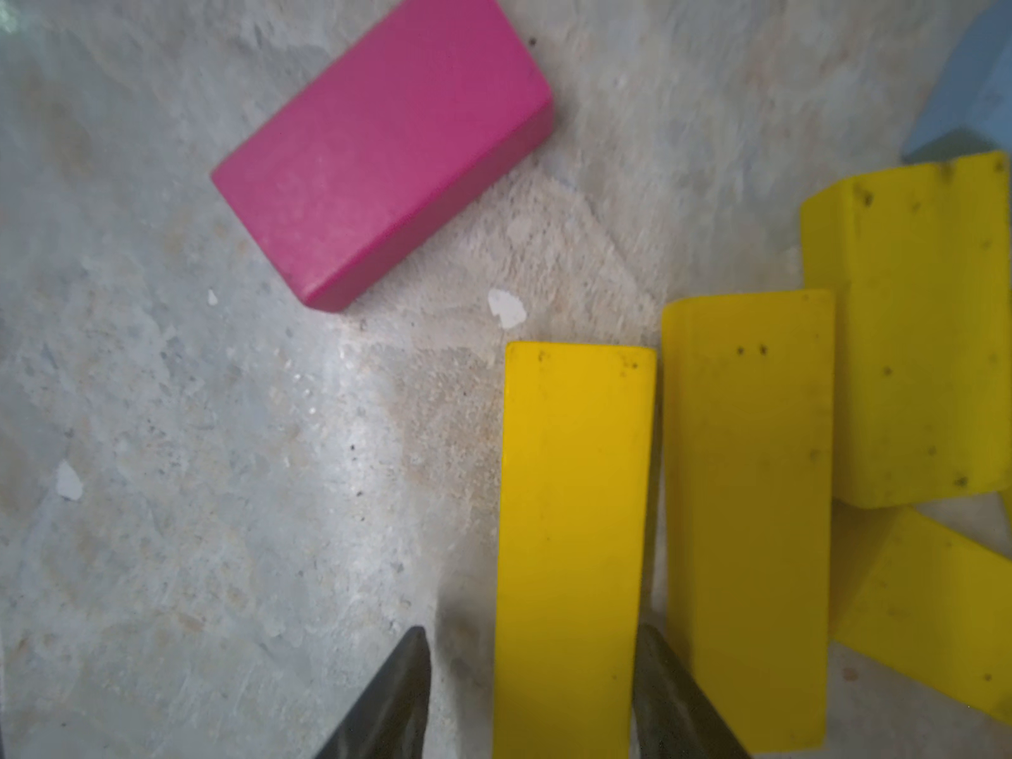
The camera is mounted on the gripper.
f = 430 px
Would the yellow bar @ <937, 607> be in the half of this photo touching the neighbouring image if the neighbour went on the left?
no
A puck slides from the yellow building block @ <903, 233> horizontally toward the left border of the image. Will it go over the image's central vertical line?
yes
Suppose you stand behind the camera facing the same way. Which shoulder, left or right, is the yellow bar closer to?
right
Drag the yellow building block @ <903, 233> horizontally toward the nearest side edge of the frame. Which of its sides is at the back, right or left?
left
